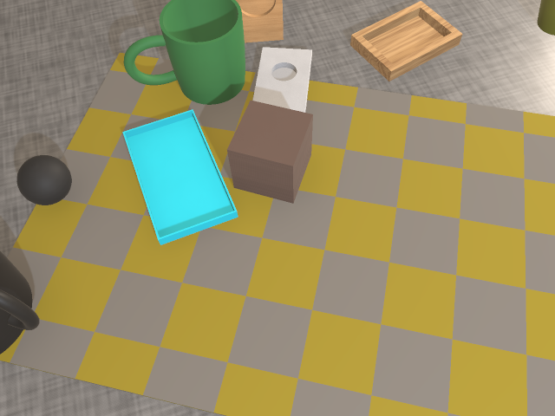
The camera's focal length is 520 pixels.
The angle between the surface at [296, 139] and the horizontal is 0°.
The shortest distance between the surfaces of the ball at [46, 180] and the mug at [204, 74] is 10 cm.
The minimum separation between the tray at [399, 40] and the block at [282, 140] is 12 cm.
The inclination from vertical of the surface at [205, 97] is 5°.
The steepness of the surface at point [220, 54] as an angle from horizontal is 89°.
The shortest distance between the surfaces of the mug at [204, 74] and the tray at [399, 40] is 12 cm.
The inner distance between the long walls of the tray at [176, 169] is 7 cm.
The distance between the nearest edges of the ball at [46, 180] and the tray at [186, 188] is 5 cm.
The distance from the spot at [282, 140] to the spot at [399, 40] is 22 cm.
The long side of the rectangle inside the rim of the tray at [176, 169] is 12 cm.
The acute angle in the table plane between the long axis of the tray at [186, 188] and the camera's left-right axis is 68°.
